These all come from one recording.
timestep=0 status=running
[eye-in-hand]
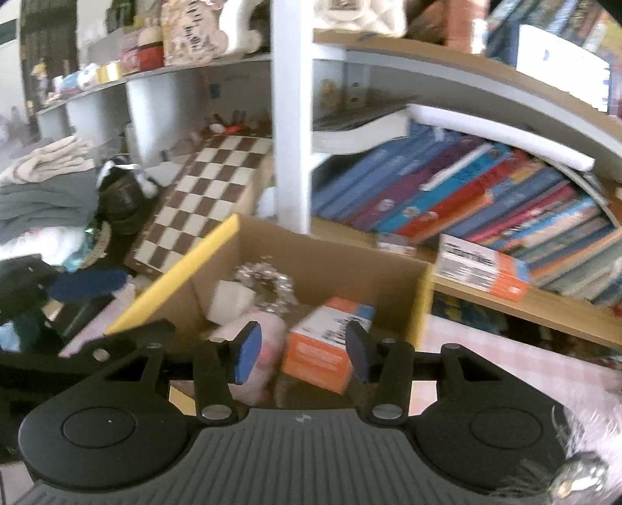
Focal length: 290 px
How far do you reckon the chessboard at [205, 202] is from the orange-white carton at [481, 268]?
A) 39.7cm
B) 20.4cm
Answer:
A
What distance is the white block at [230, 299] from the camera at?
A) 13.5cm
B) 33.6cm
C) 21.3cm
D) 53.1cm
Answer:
B
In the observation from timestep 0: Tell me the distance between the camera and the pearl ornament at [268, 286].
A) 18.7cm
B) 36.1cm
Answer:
B
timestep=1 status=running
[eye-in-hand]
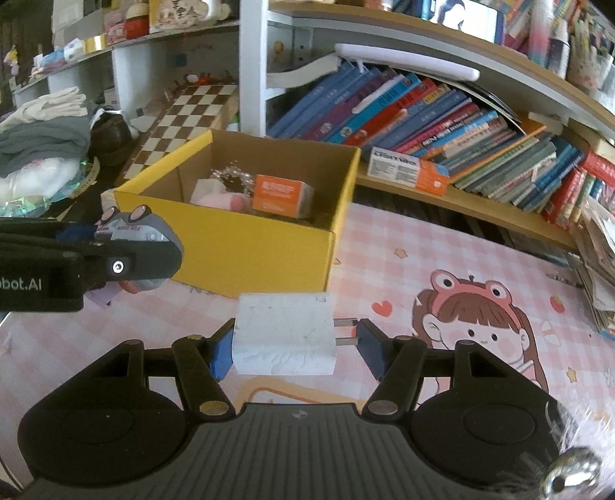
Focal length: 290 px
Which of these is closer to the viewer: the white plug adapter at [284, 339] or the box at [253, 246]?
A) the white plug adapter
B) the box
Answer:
A
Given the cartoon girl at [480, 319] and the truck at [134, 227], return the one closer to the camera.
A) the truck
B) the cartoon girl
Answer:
A
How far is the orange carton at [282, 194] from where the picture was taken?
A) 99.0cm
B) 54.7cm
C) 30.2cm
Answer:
C
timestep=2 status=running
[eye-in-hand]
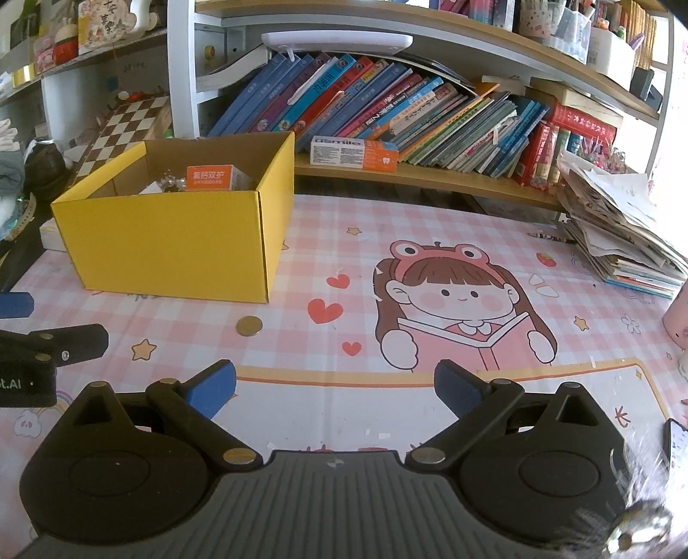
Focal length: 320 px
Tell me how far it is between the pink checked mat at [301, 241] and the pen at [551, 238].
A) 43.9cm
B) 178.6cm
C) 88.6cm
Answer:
A
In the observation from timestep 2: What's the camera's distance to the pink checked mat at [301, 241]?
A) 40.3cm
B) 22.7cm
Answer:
A
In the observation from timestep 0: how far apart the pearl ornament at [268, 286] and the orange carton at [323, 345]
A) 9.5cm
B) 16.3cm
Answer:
B
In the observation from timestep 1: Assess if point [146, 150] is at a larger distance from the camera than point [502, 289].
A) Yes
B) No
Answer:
A
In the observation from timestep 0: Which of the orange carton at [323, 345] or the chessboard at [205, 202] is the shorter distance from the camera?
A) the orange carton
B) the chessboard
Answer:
A
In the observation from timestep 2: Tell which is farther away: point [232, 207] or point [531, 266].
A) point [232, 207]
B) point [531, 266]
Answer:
B
